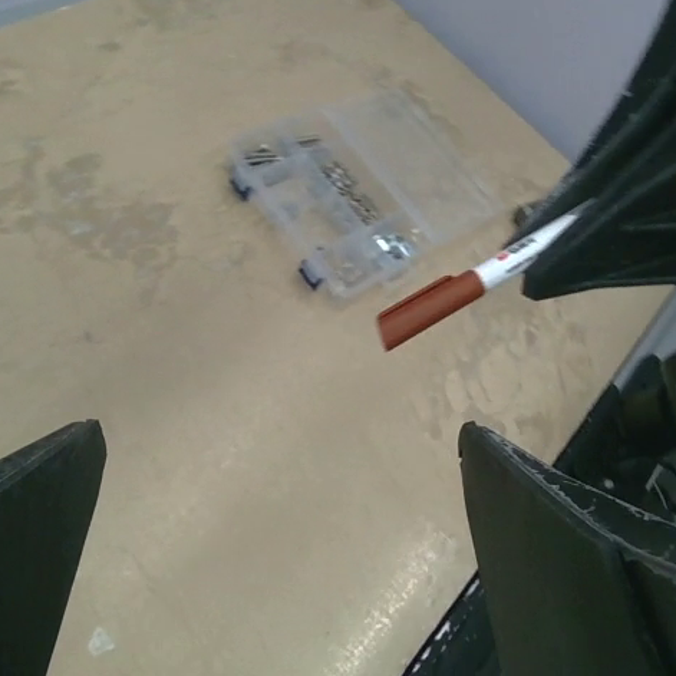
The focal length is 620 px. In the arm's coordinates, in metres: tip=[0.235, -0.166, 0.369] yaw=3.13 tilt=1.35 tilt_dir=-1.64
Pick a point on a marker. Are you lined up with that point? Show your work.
Marker: at (451, 292)
Where the gripper would land, going straight down: (164, 596)
Gap right in the picture ≈ 0.065 m
Gap up in the picture ≈ 0.068 m
Picture right, in the arm's axes = (cos(yaw), sin(yaw)) = (cos(3.13), sin(3.13)) = (-1.000, 0.012)
Picture up, in the arm's axes = (-sin(yaw), cos(yaw)) = (-0.012, -1.000)
Move = gap right · picture right + gap up · picture up = 0.065 · (-1.000, 0.012) + 0.068 · (-0.012, -1.000) = (-0.066, -0.067) m
Goal = tip + move = (0.235, -0.166) + (-0.066, -0.067) = (0.169, -0.233) m
Distance to move = √((-0.066)² + (-0.067)²) = 0.094 m
Lined up (within 0.02 m)? 0.094 ≥ 0.02, so no
